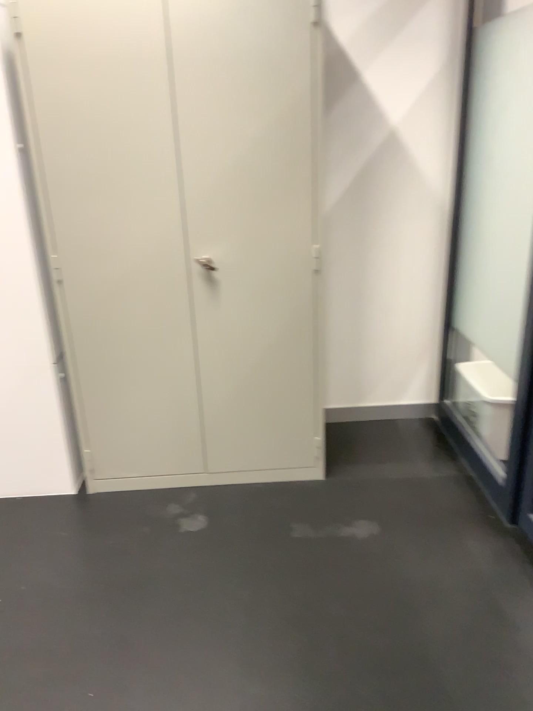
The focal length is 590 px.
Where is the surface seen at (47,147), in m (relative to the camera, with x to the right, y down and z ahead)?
(-0.74, -0.68, 1.99)

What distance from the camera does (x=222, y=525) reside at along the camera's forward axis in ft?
7.27

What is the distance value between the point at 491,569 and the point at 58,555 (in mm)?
1486

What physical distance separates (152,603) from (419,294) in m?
1.78

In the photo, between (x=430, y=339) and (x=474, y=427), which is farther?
(x=430, y=339)

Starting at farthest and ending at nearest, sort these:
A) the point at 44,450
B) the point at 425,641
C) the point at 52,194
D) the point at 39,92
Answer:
the point at 44,450
the point at 52,194
the point at 39,92
the point at 425,641

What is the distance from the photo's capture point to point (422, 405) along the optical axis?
2.99m

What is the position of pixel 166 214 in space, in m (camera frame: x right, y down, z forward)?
(-0.35, -0.48, 2.09)

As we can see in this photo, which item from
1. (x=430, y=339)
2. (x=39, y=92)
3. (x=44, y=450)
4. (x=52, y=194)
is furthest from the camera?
(x=430, y=339)

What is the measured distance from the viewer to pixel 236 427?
7.90 feet

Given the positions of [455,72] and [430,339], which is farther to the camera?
[430,339]

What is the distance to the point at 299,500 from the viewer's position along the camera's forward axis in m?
2.35

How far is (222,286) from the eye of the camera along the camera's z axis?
2.19 m

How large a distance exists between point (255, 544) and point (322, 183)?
1526 mm

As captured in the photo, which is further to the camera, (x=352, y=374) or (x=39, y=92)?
(x=352, y=374)

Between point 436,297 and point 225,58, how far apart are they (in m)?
1.47

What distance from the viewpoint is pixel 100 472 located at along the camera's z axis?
2.45 meters

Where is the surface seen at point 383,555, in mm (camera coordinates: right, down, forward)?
(407, 717, 2027)

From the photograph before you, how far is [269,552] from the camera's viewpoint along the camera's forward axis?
2.06 m

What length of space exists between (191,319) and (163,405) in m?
0.38

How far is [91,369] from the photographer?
229cm

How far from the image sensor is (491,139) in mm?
2512

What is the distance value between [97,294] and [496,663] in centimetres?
175
